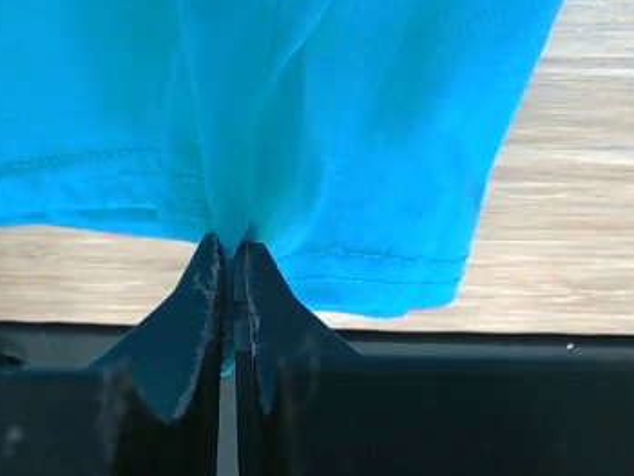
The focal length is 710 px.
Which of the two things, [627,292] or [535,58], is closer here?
[535,58]

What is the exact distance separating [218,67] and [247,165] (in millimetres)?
25

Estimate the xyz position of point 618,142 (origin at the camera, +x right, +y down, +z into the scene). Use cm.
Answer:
(8.5, -2.8, 20.9)

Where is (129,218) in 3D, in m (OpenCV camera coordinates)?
(-0.054, -0.006, 0.202)

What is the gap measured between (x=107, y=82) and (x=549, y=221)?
0.14 metres

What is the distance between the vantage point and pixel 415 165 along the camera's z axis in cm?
19.2

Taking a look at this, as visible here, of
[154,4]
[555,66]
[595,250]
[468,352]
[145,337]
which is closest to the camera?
[145,337]

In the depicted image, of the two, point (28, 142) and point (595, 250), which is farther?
point (595, 250)

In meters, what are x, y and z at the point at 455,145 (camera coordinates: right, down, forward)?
(0.036, -0.025, 0.190)

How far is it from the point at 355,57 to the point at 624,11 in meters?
0.07

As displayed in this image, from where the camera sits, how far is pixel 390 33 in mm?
172

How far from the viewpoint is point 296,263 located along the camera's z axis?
205 mm

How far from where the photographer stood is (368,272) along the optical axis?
21.0 centimetres

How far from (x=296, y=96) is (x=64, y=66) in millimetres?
62

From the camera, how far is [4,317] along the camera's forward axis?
0.24 m

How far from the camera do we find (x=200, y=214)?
200 mm

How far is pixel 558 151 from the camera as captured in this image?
0.21 metres

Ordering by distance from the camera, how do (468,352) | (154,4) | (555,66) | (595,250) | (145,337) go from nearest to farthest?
(145,337), (154,4), (555,66), (595,250), (468,352)

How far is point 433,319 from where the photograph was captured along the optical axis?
247 mm

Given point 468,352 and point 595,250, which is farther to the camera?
point 468,352

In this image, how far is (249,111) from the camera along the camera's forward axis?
16.8 cm

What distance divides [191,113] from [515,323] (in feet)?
0.44

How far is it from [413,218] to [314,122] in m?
0.04
